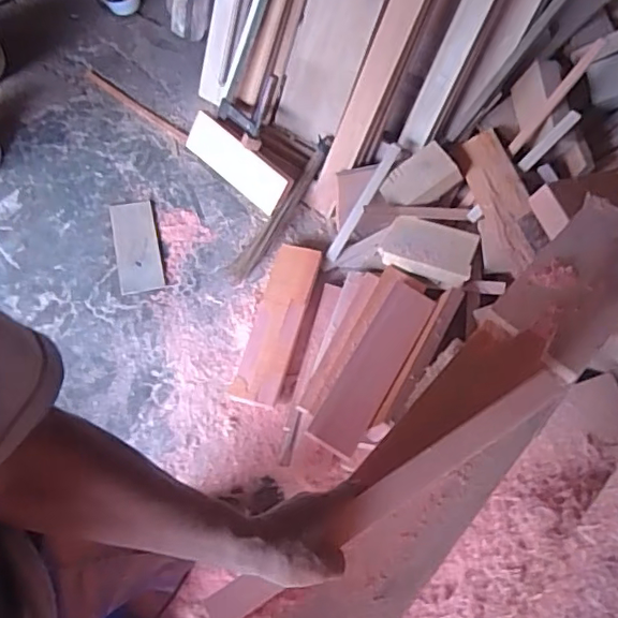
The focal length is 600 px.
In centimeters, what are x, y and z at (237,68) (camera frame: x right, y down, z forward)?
(-19.5, -65.8, 164.1)

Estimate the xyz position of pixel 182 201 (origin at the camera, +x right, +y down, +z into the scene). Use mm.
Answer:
(-349, -298, 1663)

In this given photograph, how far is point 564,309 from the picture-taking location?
0.810 m

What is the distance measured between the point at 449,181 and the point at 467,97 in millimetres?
225

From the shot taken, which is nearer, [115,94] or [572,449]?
[572,449]

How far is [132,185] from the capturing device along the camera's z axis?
1676mm

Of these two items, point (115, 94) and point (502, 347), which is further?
point (115, 94)

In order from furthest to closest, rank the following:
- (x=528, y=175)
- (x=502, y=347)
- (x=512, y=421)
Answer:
(x=528, y=175), (x=502, y=347), (x=512, y=421)

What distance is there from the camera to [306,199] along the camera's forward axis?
165.1 cm

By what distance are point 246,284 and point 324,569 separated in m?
1.071

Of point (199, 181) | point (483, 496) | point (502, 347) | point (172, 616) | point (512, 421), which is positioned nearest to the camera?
point (512, 421)

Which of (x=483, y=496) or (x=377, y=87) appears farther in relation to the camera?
(x=377, y=87)

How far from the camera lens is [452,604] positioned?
1149 millimetres

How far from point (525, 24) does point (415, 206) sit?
49.7cm

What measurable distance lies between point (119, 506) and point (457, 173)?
1.248m

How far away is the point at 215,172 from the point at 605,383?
3.711 ft

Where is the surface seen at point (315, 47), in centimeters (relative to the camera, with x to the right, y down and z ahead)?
(1.9, -69.7, 160.2)

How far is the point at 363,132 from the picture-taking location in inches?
62.05

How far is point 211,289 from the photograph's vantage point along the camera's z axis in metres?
1.552

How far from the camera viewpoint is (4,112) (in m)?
1.753

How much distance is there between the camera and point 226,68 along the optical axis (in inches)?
68.26

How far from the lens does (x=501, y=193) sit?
4.758 ft

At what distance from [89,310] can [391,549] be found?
108.0 cm
